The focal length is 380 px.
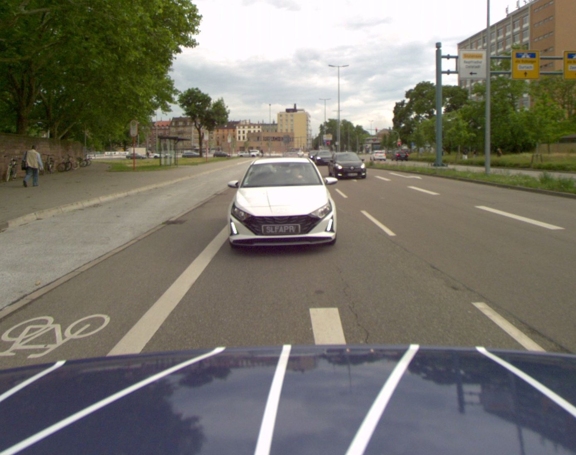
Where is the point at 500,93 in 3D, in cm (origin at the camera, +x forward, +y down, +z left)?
(5191, -1929, -3075)

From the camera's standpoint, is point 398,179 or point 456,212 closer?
point 456,212

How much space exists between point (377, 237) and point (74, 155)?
102 ft

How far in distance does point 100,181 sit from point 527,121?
30.4m

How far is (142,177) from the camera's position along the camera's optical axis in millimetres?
21551

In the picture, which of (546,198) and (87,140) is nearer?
(546,198)

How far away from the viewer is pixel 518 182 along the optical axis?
14.0m

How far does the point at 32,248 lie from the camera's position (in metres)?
7.18

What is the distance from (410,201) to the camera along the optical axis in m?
11.8

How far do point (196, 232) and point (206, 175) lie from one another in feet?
57.5

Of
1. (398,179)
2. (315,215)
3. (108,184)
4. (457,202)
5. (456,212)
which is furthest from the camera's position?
(398,179)

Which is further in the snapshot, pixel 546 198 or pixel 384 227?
pixel 546 198

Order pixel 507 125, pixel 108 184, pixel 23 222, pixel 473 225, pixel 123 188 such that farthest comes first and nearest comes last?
pixel 507 125 → pixel 108 184 → pixel 123 188 → pixel 23 222 → pixel 473 225

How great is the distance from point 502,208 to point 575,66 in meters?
18.3

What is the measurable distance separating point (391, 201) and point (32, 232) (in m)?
9.72

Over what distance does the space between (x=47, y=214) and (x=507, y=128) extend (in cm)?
5409

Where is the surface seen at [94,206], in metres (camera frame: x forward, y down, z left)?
(11.68, -0.69, 5.95)

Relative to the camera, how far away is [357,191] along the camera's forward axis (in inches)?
596

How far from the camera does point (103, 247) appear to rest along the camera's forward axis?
7356mm

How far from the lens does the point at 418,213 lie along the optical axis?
979 centimetres

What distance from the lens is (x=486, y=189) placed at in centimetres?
1447

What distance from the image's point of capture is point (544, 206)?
10116mm

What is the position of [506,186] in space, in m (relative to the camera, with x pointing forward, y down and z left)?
(13.77, -1.53, -8.02)
